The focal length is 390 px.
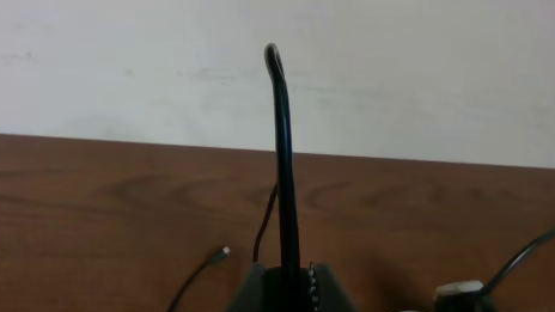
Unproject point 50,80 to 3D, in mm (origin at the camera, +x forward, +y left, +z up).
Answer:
(537, 309, 103)

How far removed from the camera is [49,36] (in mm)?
494

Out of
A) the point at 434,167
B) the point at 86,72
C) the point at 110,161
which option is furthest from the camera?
the point at 434,167

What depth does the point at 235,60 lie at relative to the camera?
546 mm

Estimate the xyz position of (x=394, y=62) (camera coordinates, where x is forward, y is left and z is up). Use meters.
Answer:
(0.578, -0.176, 0.141)

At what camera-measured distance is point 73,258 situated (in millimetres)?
480

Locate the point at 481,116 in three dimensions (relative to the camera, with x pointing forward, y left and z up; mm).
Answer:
(680, -366, 71)

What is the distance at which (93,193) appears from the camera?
0.550 metres

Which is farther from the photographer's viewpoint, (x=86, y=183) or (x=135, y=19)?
(x=86, y=183)

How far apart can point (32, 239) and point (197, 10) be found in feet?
1.146

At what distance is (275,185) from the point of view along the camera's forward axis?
0.620 meters

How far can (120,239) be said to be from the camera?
1.673 ft

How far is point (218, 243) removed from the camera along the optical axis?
0.534 metres

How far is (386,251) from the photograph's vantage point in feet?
1.907

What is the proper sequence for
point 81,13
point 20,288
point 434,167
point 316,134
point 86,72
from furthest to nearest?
point 434,167 → point 316,134 → point 86,72 → point 81,13 → point 20,288

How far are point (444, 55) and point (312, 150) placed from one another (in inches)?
10.34

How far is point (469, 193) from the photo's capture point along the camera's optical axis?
71.4 cm

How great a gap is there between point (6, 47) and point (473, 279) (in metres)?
0.720

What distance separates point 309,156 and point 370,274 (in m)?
0.234

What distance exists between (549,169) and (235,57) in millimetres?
728

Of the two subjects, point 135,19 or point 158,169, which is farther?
point 158,169

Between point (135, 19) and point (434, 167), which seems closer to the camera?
point (135, 19)

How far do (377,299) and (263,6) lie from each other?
16.38 inches
